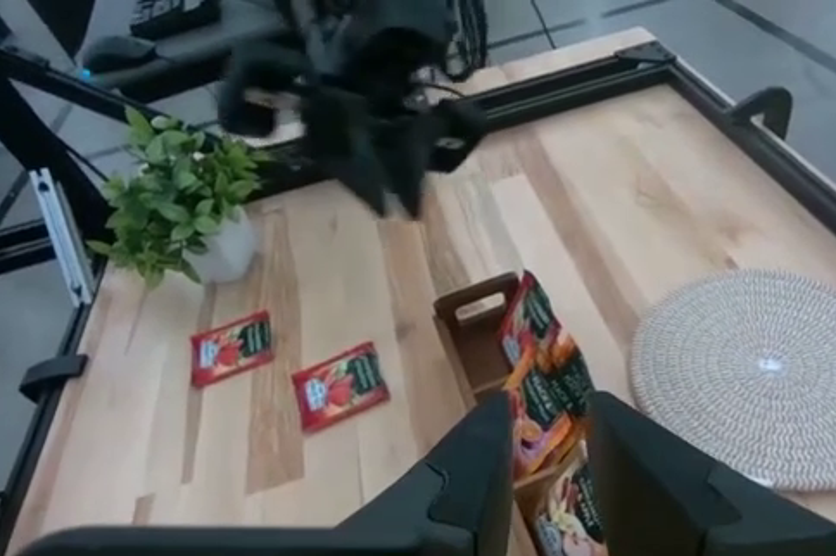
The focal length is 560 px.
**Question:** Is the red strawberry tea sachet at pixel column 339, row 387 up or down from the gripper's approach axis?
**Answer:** down

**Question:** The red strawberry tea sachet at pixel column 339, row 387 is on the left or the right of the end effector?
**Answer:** left

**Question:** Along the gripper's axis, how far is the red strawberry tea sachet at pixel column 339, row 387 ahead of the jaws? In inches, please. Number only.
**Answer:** 13

